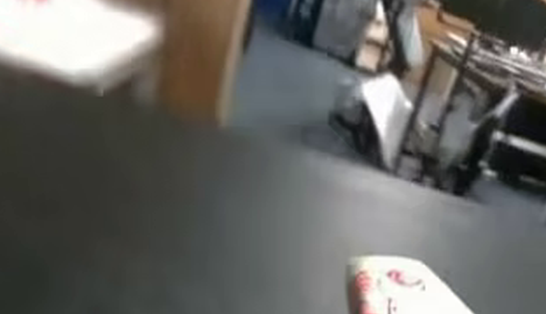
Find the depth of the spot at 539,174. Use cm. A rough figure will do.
388cm
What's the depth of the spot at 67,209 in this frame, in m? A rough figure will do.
0.38m
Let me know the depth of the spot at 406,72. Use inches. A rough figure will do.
159in
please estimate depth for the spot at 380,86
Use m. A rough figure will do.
3.36m
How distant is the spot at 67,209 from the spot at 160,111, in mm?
229mm
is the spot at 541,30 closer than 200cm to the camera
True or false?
False
